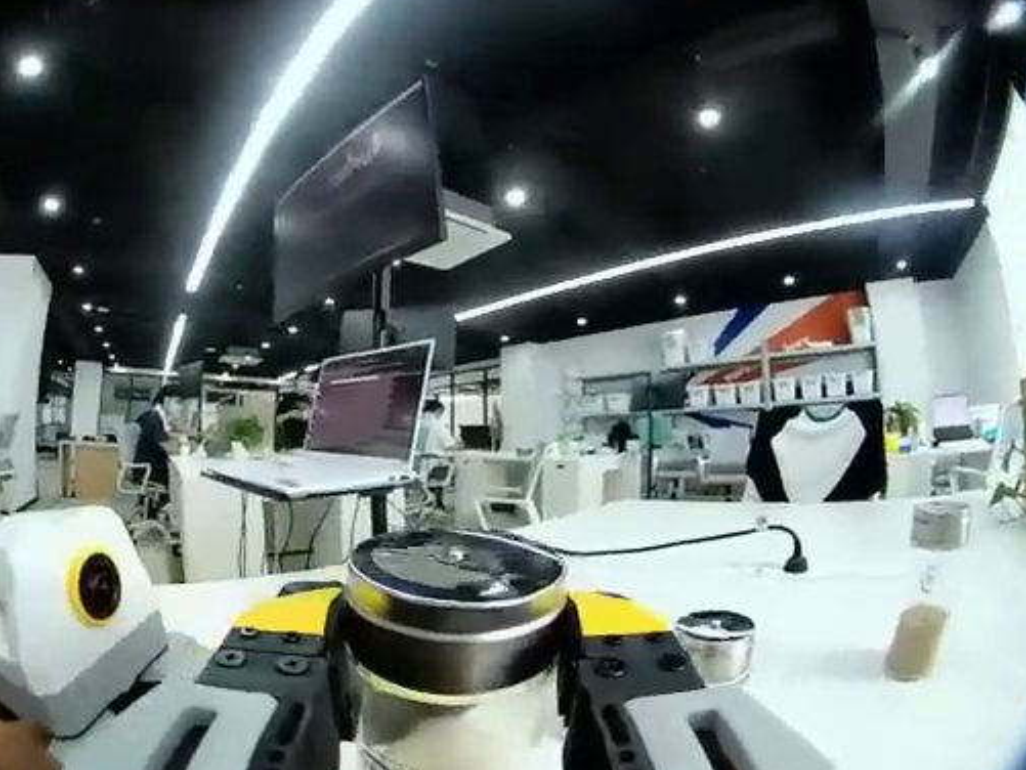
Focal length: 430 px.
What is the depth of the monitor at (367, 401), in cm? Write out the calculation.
Real span ≈ 21.1 cm
Endpoints: (359, 453), (376, 350)
Span in pixels = √((376 - 359)² + (453 - 350)²) = 104 px
Depth = focal length × real span / span in pixels = 430 × 21.1 / 104 = 87.2 cm
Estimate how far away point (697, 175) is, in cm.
270.0
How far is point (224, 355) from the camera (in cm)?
582.5
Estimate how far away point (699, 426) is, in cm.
451.5
